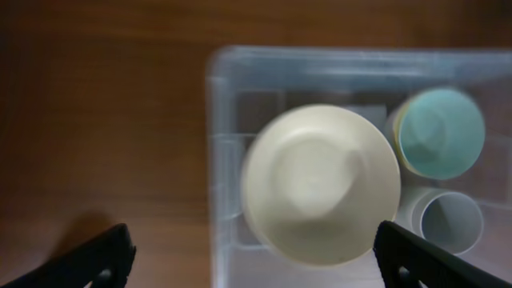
Query: What's the distance from the claw tips to the mint cup? Tell me briefly.
Result: Approximately 42.2 cm.
